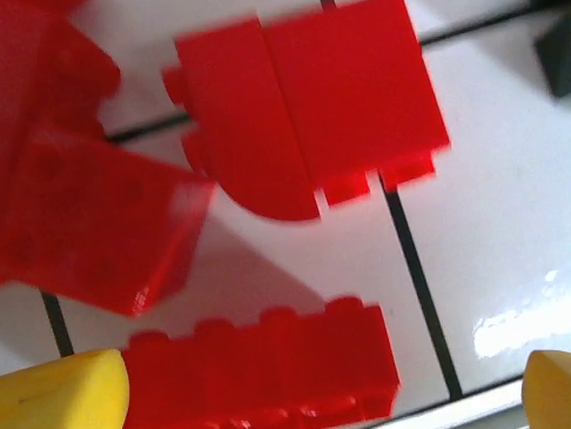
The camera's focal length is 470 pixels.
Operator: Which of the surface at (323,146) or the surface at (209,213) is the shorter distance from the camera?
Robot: surface at (323,146)
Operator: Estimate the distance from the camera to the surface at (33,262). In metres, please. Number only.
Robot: 0.09
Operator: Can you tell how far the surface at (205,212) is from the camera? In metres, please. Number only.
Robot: 0.13
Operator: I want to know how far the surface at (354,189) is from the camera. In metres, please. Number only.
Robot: 0.11
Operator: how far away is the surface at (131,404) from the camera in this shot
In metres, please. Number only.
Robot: 0.10
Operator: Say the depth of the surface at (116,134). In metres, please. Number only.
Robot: 0.13
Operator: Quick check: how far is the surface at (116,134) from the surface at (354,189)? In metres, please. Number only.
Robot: 0.07
